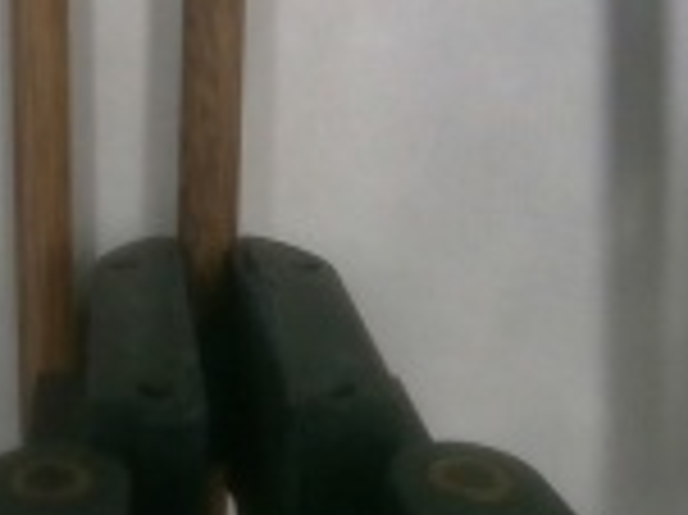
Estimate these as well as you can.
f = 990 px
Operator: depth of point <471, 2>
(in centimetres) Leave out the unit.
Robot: 11.6
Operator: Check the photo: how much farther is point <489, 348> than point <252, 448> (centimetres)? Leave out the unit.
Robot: 4.7
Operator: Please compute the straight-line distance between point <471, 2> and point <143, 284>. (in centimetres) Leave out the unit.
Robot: 5.2
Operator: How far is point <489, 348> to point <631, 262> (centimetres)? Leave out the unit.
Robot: 2.0
